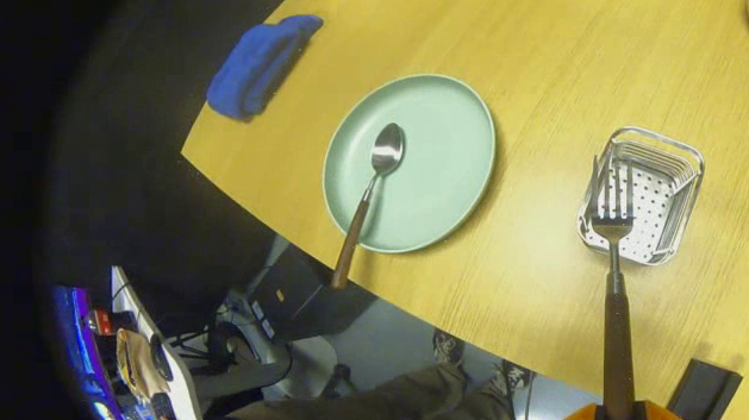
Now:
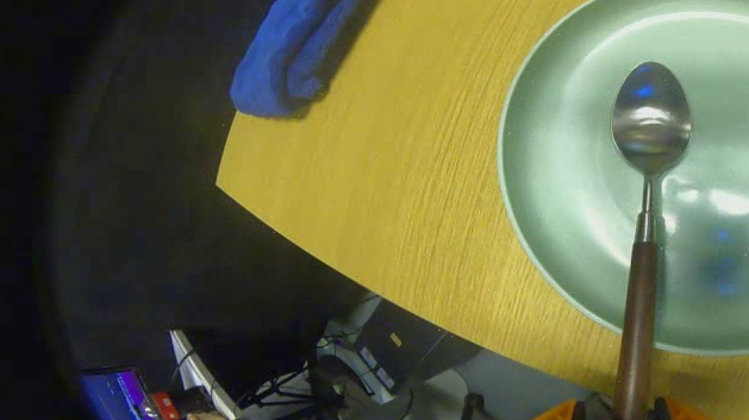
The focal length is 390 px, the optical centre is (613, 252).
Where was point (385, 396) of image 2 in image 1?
[268, 358]
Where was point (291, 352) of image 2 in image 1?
[200, 306]
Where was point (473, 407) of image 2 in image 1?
[339, 376]
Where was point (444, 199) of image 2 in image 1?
[306, 181]
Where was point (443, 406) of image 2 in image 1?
[315, 373]
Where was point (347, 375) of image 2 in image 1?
[238, 338]
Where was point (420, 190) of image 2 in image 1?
[297, 175]
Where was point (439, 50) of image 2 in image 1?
[322, 99]
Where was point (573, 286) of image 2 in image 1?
[338, 221]
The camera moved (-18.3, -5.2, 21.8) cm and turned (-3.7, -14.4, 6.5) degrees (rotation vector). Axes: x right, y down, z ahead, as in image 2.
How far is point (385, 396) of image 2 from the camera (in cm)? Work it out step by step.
In image 1: (268, 358)
Lens distortion: too large to triangulate
Depth: about 119.9 cm
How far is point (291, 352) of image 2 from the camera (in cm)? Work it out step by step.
In image 1: (200, 306)
Lens distortion: too large to triangulate
Depth: about 99.6 cm
